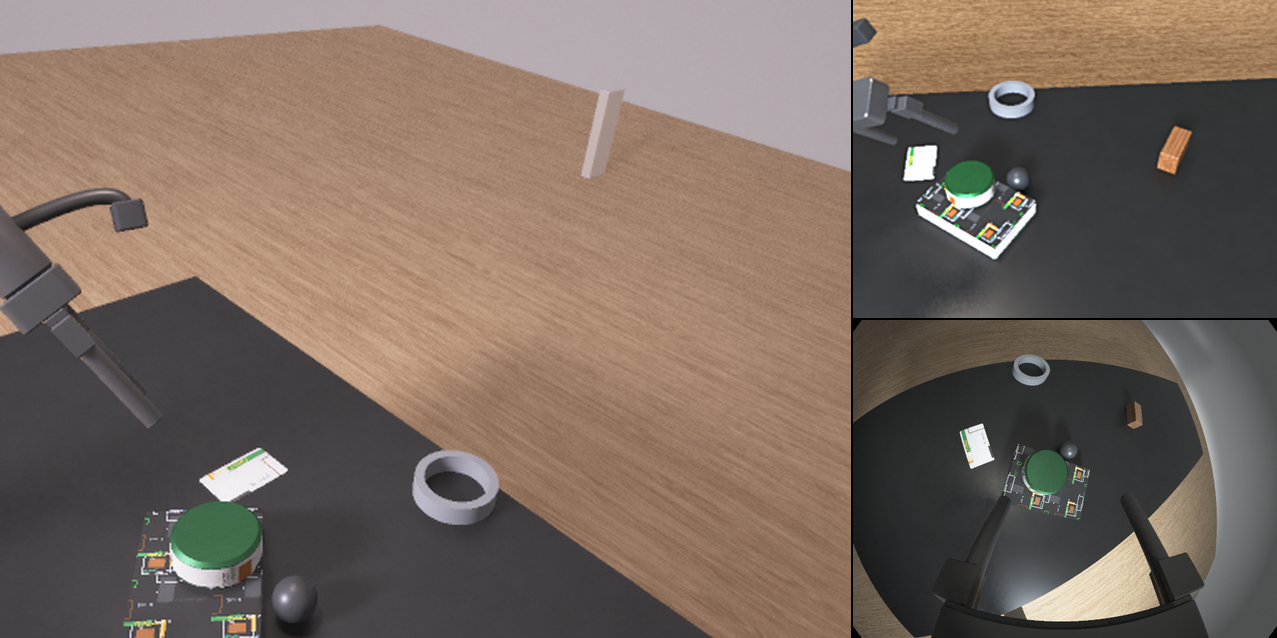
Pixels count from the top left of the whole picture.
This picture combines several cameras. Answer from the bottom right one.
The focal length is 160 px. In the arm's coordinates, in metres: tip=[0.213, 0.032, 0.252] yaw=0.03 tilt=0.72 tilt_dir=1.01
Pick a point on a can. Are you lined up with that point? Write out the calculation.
Can: pixel (1044, 472)
Where the gripper would land, going straight down: (1026, 498)
Error right in the image: about 0.024 m
Error up in the image: about 0.046 m
Image right, in the arm's axes = (cos(yaw), sin(yaw)) = (cos(0.03), sin(0.03)) = (1.000, 0.030)
Image up, in the arm's axes = (-sin(yaw), cos(yaw)) = (-0.030, 1.000)
Move = error right * image right + error up * image up = 0.024 * (1.000, 0.030) + 0.046 * (-0.030, 1.000) = (0.023, 0.047) m
Target = tip + move = (0.213, 0.032) + (0.023, 0.047) = (0.236, 0.079) m
Length of the move = sqrt(0.023^2 + 0.047^2) = 0.052 m
Lined up (within 0.02 m)? 0.052 >= 0.02, so no
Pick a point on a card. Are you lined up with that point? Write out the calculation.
Card: pixel (976, 446)
Where the gripper would land, going straight down: (1026, 498)
Error right in the image: about -0.104 m
Error up in the image: about 0.105 m
Image right, in the arm's axes = (cos(yaw), sin(yaw)) = (cos(0.03), sin(0.03)) = (1.000, 0.030)
Image up, in the arm's axes = (-sin(yaw), cos(yaw)) = (-0.030, 1.000)
Move = error right * image right + error up * image up = -0.104 * (1.000, 0.030) + 0.105 * (-0.030, 1.000) = (-0.107, 0.102) m
Target = tip + move = (0.213, 0.032) + (-0.107, 0.102) = (0.106, 0.134) m
Length of the move = sqrt((-0.107)^2 + 0.102^2) = 0.148 m
Lined up (within 0.02 m)? 0.148 >= 0.02, so no
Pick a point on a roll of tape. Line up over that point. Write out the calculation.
Roll of tape: pixel (1032, 360)
Where the gripper would land, going straight down: (1026, 498)
Error right in the image: about 0.001 m
Error up in the image: about 0.366 m
Image right, in the arm's axes = (cos(yaw), sin(yaw)) = (cos(0.03), sin(0.03)) = (1.000, 0.030)
Image up, in the arm's axes = (-sin(yaw), cos(yaw)) = (-0.030, 1.000)
Move = error right * image right + error up * image up = 0.001 * (1.000, 0.030) + 0.366 * (-0.030, 1.000) = (-0.010, 0.366) m
Target = tip + move = (0.213, 0.032) + (-0.010, 0.366) = (0.203, 0.398) m
Length of the move = sqrt((-0.010)^2 + 0.366^2) = 0.366 m
Already lined up (within 0.02 m)? 0.366 >= 0.02, so no
